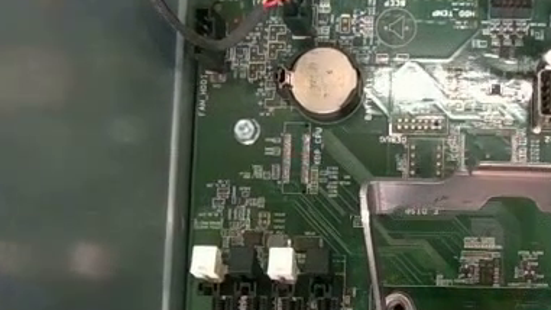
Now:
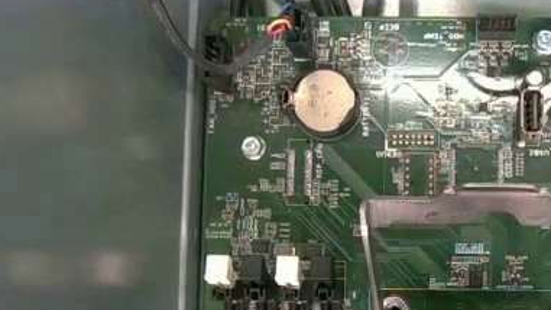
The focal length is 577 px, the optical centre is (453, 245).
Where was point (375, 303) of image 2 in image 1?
[376, 300]
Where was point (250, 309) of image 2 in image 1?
[241, 305]
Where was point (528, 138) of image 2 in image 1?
[545, 123]
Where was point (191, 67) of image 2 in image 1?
[180, 42]
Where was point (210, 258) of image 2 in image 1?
[197, 249]
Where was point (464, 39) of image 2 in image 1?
[476, 17]
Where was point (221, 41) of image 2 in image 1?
[214, 15]
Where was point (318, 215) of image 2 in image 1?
[316, 204]
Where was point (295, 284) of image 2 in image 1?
[289, 278]
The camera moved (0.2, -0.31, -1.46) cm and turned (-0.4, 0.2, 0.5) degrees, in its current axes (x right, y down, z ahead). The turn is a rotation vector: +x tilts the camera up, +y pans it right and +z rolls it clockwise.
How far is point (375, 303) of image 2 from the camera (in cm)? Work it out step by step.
Same point in image 1: (376, 300)
Lens distortion: small
Without the rotation = (376, 300) rotated by (0.4, -0.2, -0.5) degrees = (374, 297)
Shift in y = 297 − 303 = -6 px, too small to triangulate
Depth by eye ≈ 17.6 cm
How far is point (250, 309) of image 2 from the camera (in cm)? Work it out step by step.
Same point in image 1: (241, 305)
Lens distortion: small
Without the rotation = (241, 305) rotated by (0.4, -0.2, -0.5) degrees = (239, 303)
Shift in x = 239 − 250 = -11 px
Pixels from centre = 239 − 453 = -214 px
Depth = (focal length × move right − pixels from centre × move ahead) ÷ shift = (577 × 0.2 − (-214) × (-1.46)) ÷ (-11) = (115.4 − 312.44) ÷ (-11) = -197.04 ÷ (-11) = 17.9 cm
